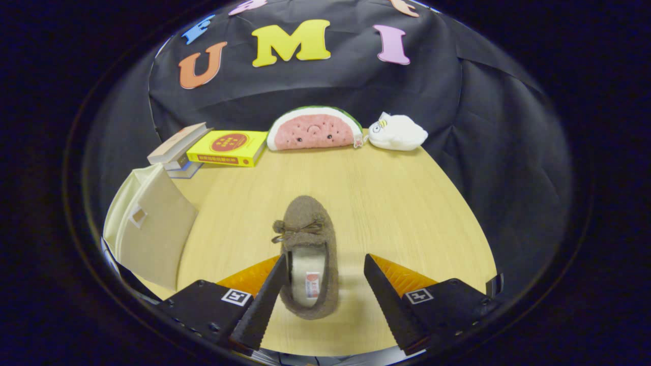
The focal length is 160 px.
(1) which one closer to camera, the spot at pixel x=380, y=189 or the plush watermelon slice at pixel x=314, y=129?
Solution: the spot at pixel x=380, y=189
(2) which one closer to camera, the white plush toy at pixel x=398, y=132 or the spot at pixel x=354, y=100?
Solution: the white plush toy at pixel x=398, y=132
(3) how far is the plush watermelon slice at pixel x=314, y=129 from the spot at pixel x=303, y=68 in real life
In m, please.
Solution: around 0.42 meters
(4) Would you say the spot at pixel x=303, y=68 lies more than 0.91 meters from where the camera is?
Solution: no
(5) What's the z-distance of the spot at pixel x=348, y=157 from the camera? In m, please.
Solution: around 0.50 meters
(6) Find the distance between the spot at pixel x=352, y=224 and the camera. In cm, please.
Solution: around 31 centimeters
